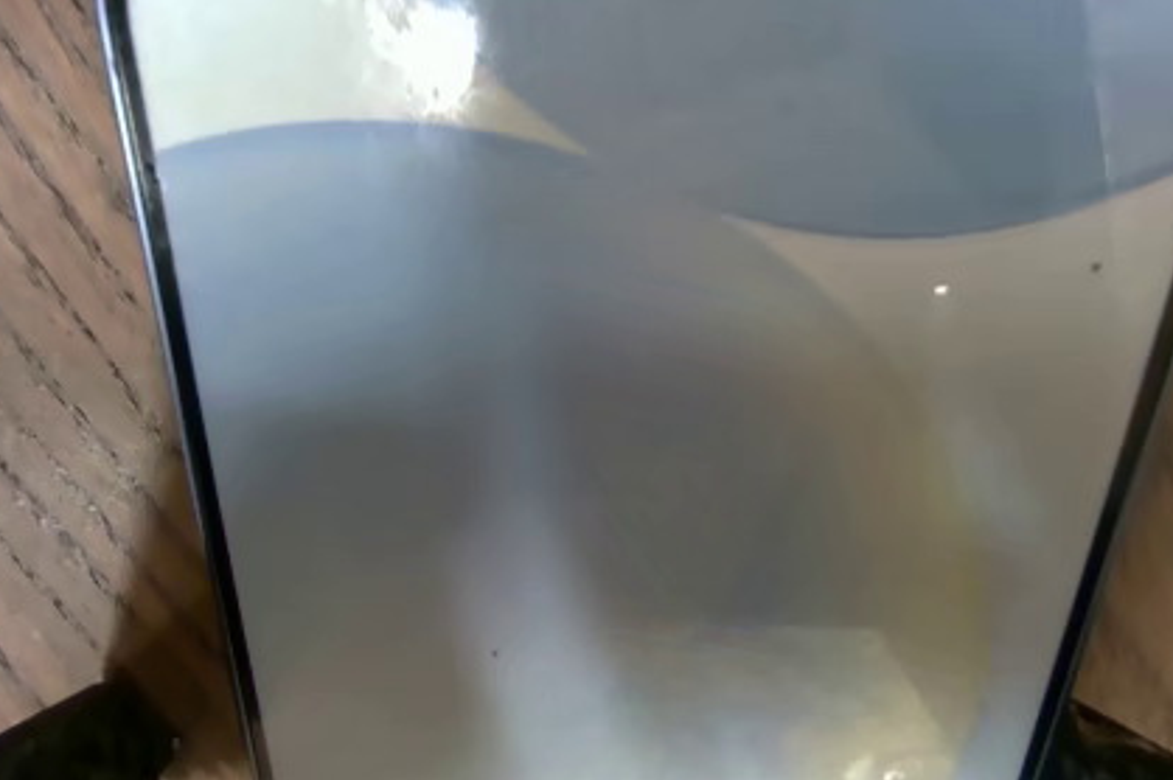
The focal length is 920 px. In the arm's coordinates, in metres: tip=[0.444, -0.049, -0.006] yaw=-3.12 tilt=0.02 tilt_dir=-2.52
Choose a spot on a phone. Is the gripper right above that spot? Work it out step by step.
Phone: pixel (683, 211)
Going straight down, the gripper lands at: (580, 736)
Error right in the picture ~ 0.007 m
Error up in the picture ~ 0.056 m
Picture right, in the arm's axes = (cos(yaw), sin(yaw)) = (cos(-3.12), sin(-3.12)) = (-1.000, -0.022)
Picture up, in the arm's axes = (-sin(yaw), cos(yaw)) = (0.022, -1.000)
Move = error right * picture right + error up * picture up = 0.007 * (-1.000, -0.022) + 0.056 * (0.022, -1.000) = (-0.006, -0.056) m
New position = tip + move = (0.444, -0.049) + (-0.006, -0.056) = (0.438, -0.105) m
Length of the move = sqrt((-0.006)**2 + (-0.056)**2) = 0.056 m
Lined up (within 0.02 m)? 0.056 >= 0.02, so no
